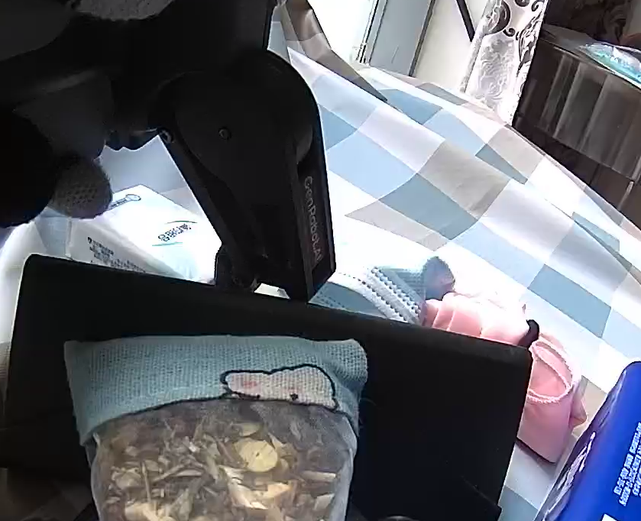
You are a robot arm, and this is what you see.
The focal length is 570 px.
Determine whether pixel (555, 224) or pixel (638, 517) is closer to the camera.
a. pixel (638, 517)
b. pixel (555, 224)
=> a.
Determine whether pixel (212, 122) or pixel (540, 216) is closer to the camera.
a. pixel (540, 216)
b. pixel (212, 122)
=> b.
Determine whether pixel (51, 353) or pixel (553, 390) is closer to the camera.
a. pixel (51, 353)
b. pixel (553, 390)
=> a.
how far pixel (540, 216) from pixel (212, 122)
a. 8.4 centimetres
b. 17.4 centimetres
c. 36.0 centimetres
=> c.
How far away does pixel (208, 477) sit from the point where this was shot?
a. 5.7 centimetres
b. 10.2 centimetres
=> b.
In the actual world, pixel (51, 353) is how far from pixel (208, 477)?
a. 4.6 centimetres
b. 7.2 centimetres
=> b.
